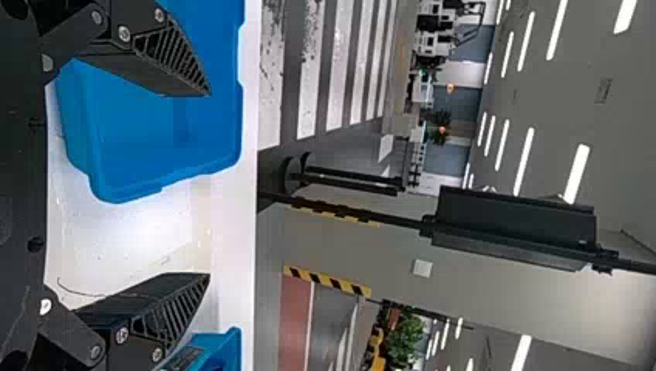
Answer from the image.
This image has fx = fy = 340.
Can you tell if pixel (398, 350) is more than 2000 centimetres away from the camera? no
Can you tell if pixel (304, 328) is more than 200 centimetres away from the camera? yes
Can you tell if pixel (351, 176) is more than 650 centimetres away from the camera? no
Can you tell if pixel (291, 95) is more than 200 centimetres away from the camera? yes
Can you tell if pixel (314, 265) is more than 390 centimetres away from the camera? no
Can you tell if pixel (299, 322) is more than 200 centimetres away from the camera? yes
